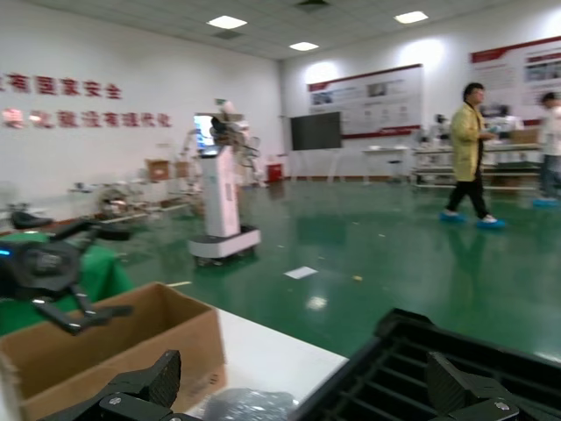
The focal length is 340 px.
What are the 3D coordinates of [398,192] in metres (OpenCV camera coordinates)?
(2.083, -0.363, 6.164)

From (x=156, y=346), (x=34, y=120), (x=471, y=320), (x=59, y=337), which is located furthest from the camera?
(x=34, y=120)

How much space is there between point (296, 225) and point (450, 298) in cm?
245.7

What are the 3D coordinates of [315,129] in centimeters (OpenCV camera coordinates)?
(72.5, -184.4, 761.2)

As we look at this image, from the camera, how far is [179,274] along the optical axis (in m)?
3.245

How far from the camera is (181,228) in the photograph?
4963 mm

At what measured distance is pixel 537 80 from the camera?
18.321 feet

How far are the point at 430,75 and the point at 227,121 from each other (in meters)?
4.877

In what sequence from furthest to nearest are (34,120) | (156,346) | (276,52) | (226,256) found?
(276,52)
(34,120)
(226,256)
(156,346)

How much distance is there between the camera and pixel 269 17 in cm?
603.9

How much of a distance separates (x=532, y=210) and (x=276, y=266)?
3630 mm

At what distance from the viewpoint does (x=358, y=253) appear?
3.390 meters

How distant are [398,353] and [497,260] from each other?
2.994 meters

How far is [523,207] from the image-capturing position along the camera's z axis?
4.671m

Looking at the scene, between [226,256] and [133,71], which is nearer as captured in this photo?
[226,256]

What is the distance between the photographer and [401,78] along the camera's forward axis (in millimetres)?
6724

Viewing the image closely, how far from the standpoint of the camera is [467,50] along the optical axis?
6.126 metres

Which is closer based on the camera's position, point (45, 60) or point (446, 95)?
point (45, 60)

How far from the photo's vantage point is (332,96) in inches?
300.81

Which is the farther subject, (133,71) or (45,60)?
(133,71)

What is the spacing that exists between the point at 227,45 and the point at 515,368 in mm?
7903

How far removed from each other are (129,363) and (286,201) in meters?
5.764

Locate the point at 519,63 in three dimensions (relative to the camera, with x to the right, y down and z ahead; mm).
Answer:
(3971, -2499, 5688)
